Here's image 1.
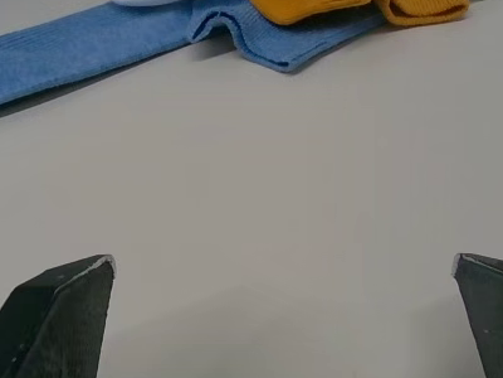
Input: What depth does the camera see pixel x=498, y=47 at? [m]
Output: 0.202
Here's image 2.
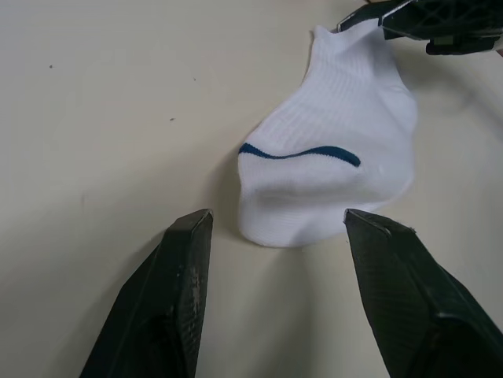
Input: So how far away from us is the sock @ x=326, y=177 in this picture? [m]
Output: 0.107
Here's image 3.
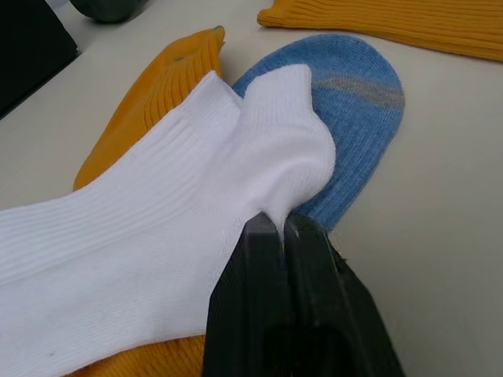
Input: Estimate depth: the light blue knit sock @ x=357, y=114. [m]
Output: 0.123
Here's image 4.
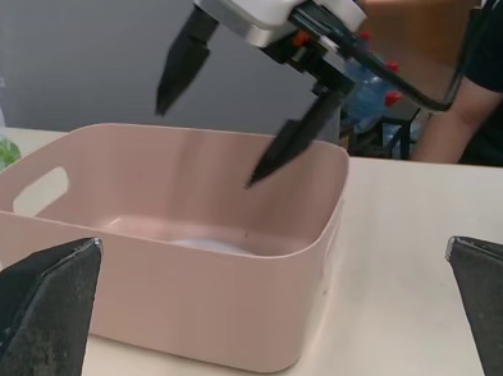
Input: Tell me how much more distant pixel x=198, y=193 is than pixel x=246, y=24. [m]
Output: 0.213
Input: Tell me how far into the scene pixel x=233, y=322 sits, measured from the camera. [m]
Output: 0.280
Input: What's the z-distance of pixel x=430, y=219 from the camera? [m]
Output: 0.461
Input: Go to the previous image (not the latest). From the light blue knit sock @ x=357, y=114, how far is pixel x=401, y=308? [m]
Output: 0.069
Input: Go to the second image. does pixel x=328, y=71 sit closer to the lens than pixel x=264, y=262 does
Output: no
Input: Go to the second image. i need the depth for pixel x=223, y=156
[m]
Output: 0.120
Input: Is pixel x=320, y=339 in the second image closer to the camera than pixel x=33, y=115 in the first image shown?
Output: yes
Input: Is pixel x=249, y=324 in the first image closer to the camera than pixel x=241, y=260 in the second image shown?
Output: no
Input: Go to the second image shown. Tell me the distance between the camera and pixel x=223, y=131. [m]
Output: 0.126
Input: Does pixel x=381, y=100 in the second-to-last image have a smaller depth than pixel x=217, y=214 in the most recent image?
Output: yes
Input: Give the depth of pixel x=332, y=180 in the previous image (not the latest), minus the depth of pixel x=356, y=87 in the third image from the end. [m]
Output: -0.086
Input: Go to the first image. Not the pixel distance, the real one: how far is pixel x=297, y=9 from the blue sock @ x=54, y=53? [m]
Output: 0.123
